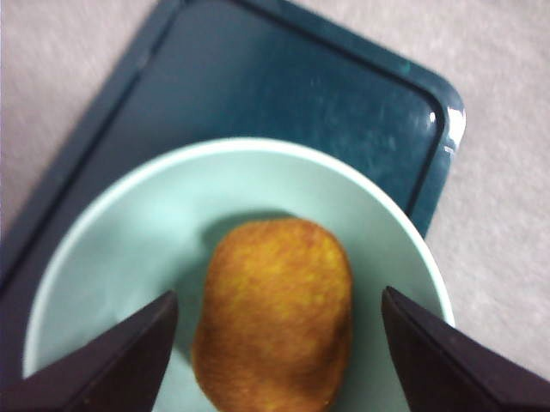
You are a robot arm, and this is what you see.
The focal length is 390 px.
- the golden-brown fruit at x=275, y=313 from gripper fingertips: 0.012 m
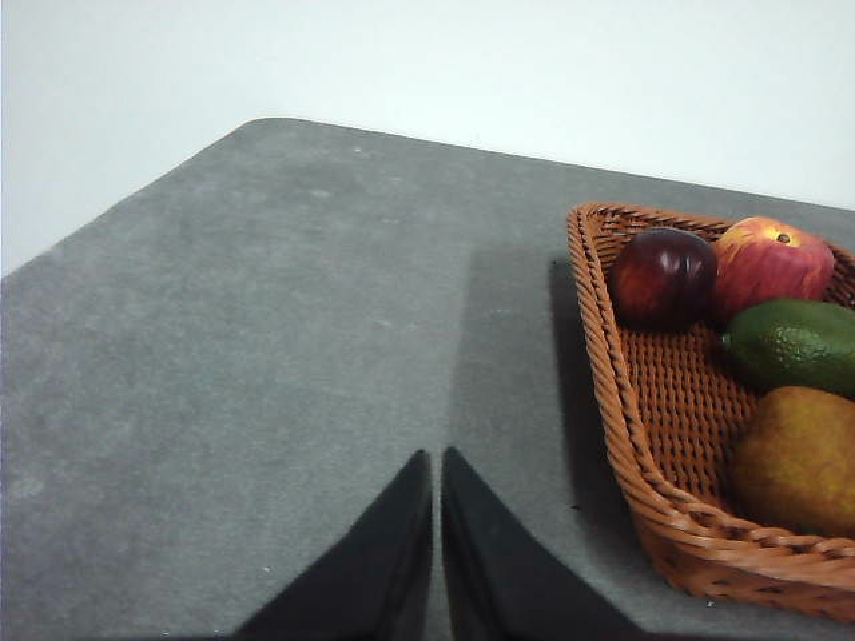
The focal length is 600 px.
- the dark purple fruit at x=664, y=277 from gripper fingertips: 0.272 m
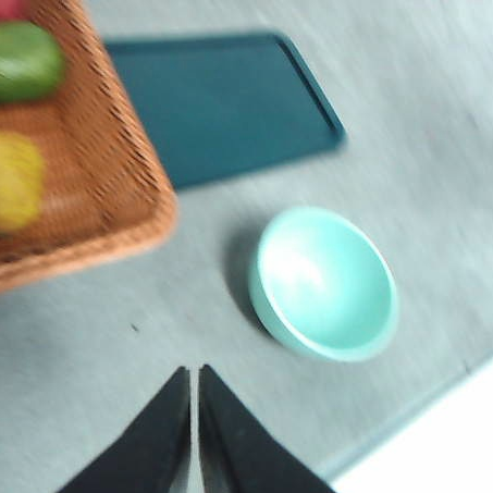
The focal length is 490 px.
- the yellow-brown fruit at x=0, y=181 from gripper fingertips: 0.230 m
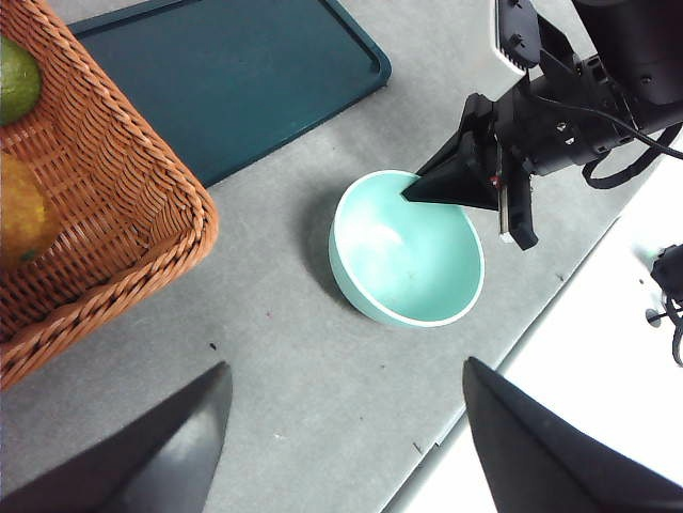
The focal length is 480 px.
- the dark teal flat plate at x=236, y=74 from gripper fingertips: 0.352 m
